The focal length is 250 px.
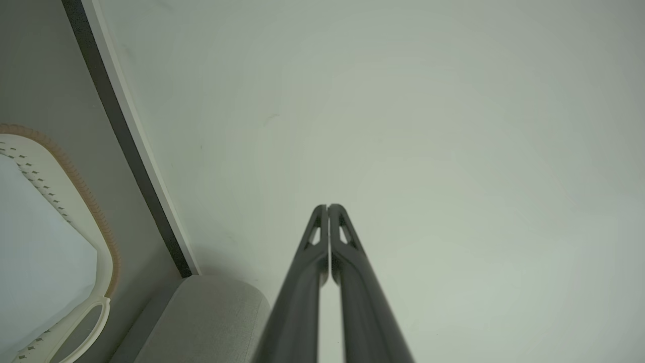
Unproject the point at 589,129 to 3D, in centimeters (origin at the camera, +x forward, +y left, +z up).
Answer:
(52.3, -60.3, 14.1)

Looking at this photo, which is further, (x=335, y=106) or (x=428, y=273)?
(x=428, y=273)

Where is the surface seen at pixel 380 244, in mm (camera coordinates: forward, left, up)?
(732, -172, -155)

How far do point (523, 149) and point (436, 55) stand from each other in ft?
1.019

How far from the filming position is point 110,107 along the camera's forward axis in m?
0.530

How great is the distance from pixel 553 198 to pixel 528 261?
0.242m

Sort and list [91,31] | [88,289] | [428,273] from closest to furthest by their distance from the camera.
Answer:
[88,289] → [91,31] → [428,273]

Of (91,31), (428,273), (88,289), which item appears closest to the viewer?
(88,289)

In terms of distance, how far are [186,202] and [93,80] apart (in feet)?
1.113

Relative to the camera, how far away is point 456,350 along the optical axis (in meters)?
1.065

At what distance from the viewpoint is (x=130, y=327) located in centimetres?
61.3

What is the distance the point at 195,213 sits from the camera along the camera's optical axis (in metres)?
0.695

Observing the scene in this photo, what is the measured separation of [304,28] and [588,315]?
55.58 inches

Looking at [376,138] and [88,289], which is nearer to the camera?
[88,289]

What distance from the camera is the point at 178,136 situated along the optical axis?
0.568 metres

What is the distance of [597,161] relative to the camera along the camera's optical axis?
0.561 metres

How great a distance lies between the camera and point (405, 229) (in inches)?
27.47

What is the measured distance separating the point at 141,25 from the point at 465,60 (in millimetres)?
626

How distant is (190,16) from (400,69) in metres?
0.407

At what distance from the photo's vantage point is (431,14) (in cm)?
42.7

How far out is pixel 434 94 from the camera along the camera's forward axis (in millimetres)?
501

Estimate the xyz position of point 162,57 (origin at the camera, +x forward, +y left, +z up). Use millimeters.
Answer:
(476, 321, 270)

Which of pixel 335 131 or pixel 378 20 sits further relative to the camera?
pixel 335 131
